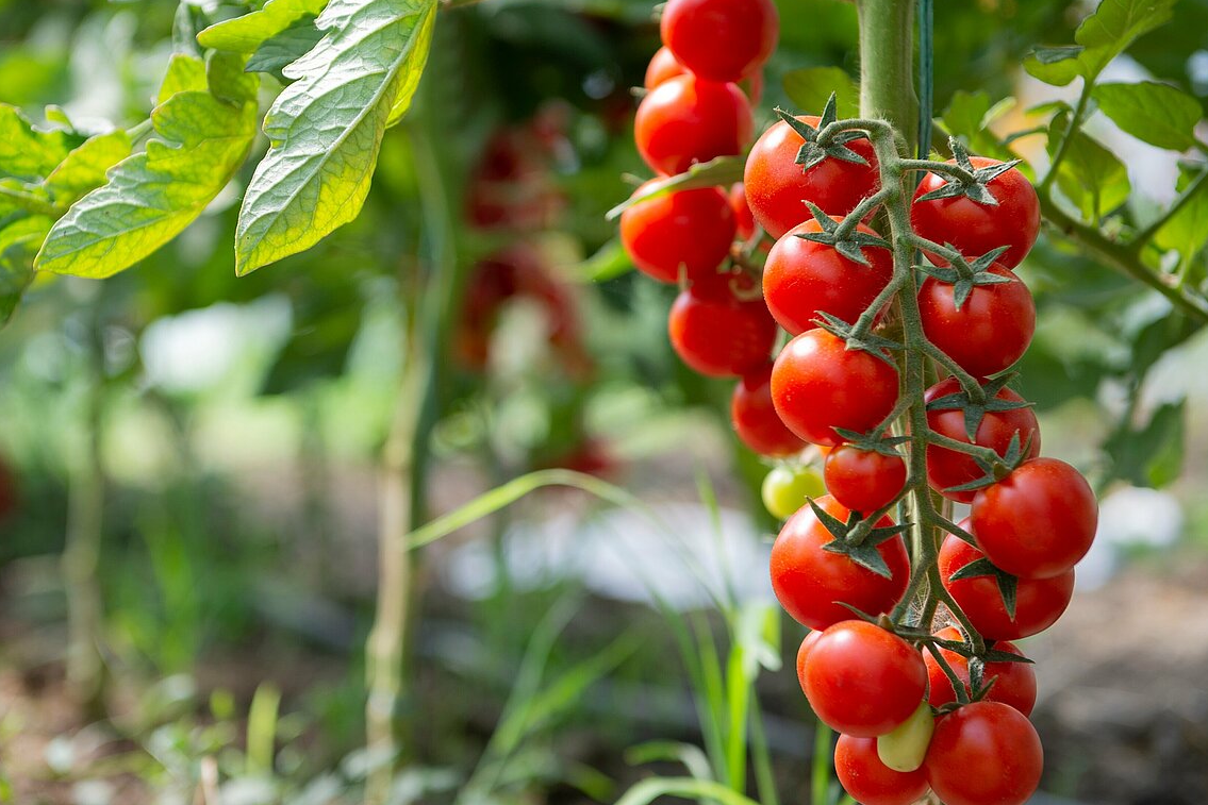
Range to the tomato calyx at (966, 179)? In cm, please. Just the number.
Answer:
35.1
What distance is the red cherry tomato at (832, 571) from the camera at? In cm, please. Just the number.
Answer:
36.4
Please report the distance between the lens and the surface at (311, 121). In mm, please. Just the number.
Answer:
364
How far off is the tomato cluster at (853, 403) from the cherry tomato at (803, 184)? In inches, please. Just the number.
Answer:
2.0
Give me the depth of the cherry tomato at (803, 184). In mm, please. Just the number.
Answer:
366
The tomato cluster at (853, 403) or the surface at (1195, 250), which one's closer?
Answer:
tomato cluster at (853, 403)
